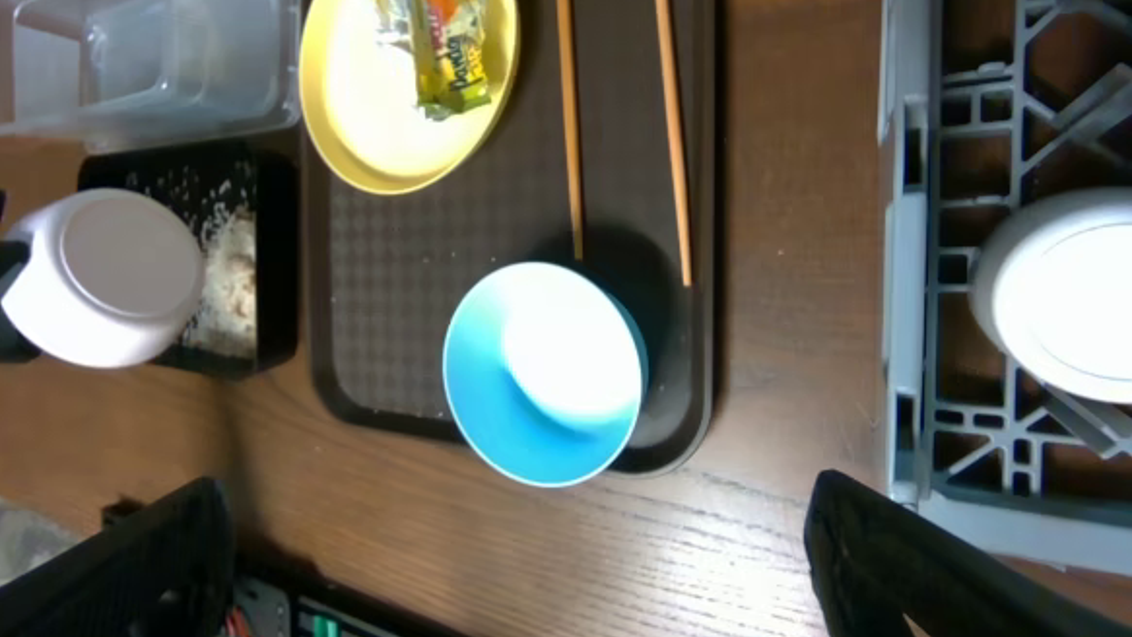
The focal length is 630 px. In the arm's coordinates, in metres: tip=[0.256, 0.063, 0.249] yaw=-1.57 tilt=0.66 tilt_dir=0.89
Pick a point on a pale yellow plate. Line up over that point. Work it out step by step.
Pale yellow plate: at (389, 148)
Where the gripper would land: (776, 355)
Error right in the image ~ -0.251 m
Error up in the image ~ 0.129 m
Image right, in the arm's axes = (cos(yaw), sin(yaw)) = (cos(-1.57), sin(-1.57)) = (0.001, -1.000)
Image up, in the arm's axes = (-sin(yaw), cos(yaw)) = (1.000, 0.001)
Move = error right * image right + error up * image up = -0.251 * (0.001, -1.000) + 0.129 * (1.000, 0.001) = (0.129, 0.251) m
New position = tip + move = (0.256, 0.063) + (0.129, 0.251) = (0.385, 0.314) m
Distance to move = sqrt(0.129**2 + 0.251**2) = 0.282 m
Lined up before the move (within 0.02 m)? 0.282 >= 0.02, so no
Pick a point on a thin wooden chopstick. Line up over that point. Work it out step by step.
Thin wooden chopstick: at (682, 241)
Where the gripper would land: (776, 355)
Error right in the image ~ -0.046 m
Error up in the image ~ 0.058 m
Image right, in the arm's axes = (cos(yaw), sin(yaw)) = (cos(-1.57), sin(-1.57)) = (0.001, -1.000)
Image up, in the arm's axes = (-sin(yaw), cos(yaw)) = (1.000, 0.001)
Move = error right * image right + error up * image up = -0.046 * (0.001, -1.000) + 0.058 * (1.000, 0.001) = (0.058, 0.046) m
New position = tip + move = (0.256, 0.063) + (0.058, 0.046) = (0.314, 0.109) m
Distance to move = sqrt(0.058**2 + 0.046**2) = 0.074 m
Lined up before the move (within 0.02 m)? 0.074 >= 0.02, so no
